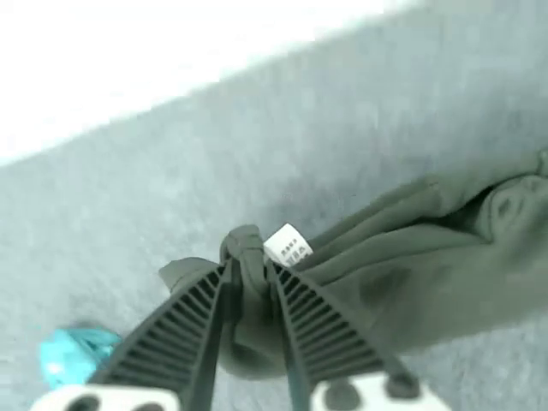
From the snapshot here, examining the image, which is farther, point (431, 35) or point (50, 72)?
point (431, 35)

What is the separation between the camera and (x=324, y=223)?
36.5 cm

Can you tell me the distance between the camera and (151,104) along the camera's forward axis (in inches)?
17.24

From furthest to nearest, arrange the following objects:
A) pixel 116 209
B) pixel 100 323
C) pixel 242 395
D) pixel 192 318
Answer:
pixel 116 209, pixel 100 323, pixel 242 395, pixel 192 318

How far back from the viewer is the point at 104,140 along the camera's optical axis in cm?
43.0

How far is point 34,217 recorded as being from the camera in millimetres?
409

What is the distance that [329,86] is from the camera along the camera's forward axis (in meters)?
0.41

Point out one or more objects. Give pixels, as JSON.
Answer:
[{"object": "olive shirt", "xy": [428, 248]}, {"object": "white label", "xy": [289, 245]}]

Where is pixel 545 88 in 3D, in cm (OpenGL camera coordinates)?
(26.7, 11.6, -37.9)

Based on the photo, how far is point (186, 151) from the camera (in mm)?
412

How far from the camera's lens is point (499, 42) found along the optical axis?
0.40 m

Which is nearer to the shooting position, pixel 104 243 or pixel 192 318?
pixel 192 318

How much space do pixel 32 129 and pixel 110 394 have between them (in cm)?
44.6

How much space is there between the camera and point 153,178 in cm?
40.6

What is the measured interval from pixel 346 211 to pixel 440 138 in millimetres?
118

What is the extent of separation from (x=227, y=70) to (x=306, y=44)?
3.68 inches

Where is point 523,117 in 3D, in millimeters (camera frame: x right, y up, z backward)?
(241, 86, -372)

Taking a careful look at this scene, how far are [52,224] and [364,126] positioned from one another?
337 millimetres
